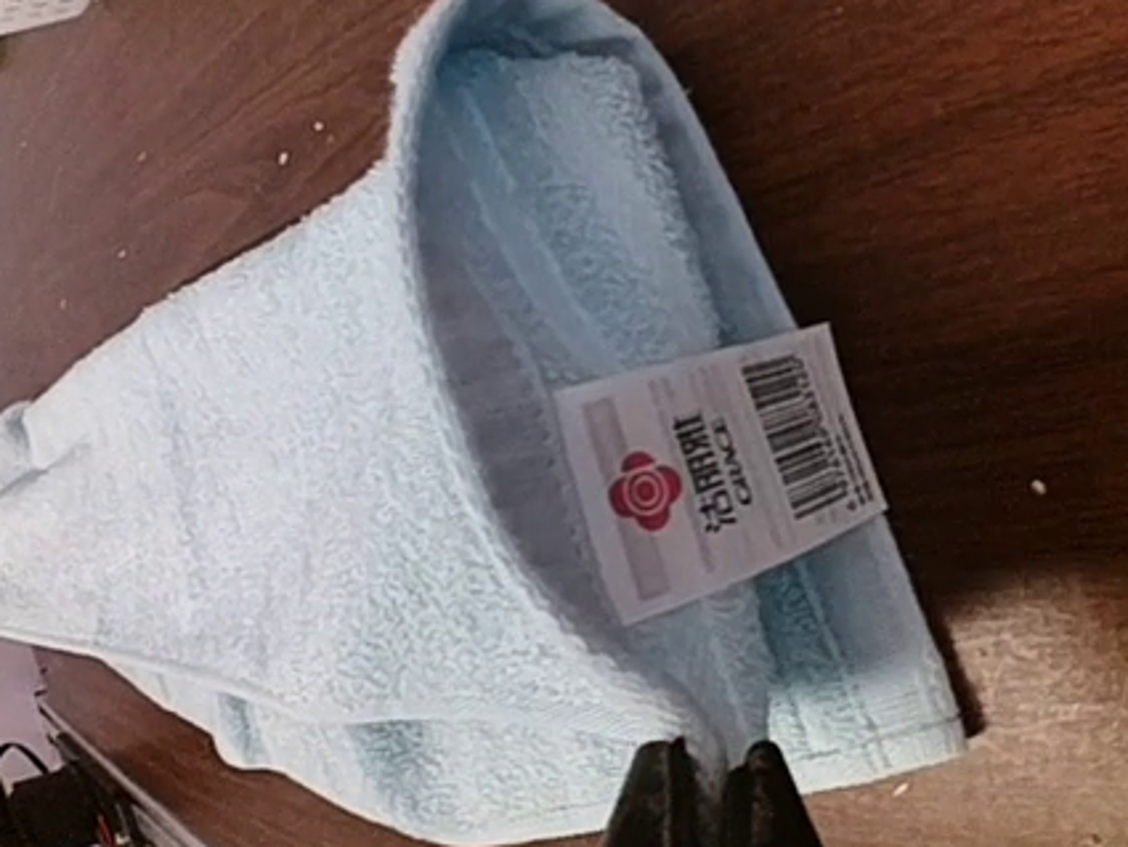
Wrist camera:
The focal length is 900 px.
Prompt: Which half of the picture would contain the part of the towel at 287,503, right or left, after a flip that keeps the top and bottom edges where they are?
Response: right

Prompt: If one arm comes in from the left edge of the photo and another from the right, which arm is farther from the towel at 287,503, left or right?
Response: right

